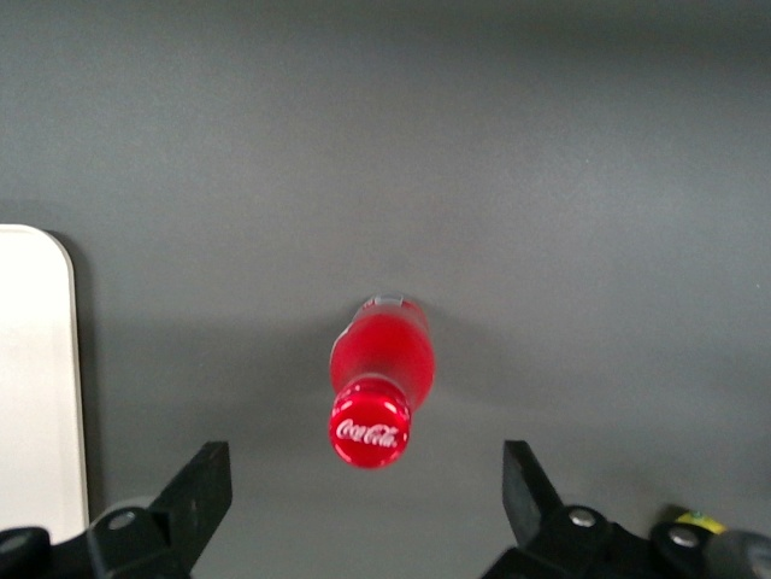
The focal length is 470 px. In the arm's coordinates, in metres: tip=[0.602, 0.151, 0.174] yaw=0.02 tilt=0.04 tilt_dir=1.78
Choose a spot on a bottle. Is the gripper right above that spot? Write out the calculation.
Bottle: at (376, 380)
Going straight down, the gripper lands at: (362, 448)
Gap right in the picture ≈ 0.005 m
Gap up in the picture ≈ 0.020 m
Picture right, in the arm's axes = (cos(yaw), sin(yaw)) = (cos(0.02), sin(0.02)) = (1.000, 0.020)
Picture up, in the arm's axes = (-sin(yaw), cos(yaw)) = (-0.020, 1.000)
Move = gap right * picture right + gap up * picture up = 0.005 * (1.000, 0.020) + 0.020 * (-0.020, 1.000) = (0.005, 0.020) m
Target = tip + move = (0.602, 0.151) + (0.005, 0.020) = (0.607, 0.171) m
Length of the move = sqrt(0.005^2 + 0.020^2) = 0.021 m
Lined up (within 0.02 m)? 0.021 >= 0.02, so no
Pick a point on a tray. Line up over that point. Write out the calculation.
Tray: at (36, 375)
Going straight down, the gripper lands at: (362, 448)
Gap right in the picture ≈ -0.239 m
Gap up in the picture ≈ -0.016 m, ignoring height (the point only appears above the landing spot because of the viewpoint)
Picture right, in the arm's axes = (cos(yaw), sin(yaw)) = (cos(0.02), sin(0.02)) = (1.000, 0.020)
Picture up, in the arm's axes = (-sin(yaw), cos(yaw)) = (-0.020, 1.000)
Move = gap right * picture right + gap up * picture up = -0.239 * (1.000, 0.020) + (-0.016) * (-0.020, 1.000) = (-0.239, -0.021) m
Target = tip + move = (0.602, 0.151) + (-0.239, -0.021) = (0.363, 0.130) m
Length of the move = sqrt((-0.239)^2 + (-0.021)^2) = 0.240 m
Lined up before the move (within 0.02 m)? 0.240 >= 0.02, so no
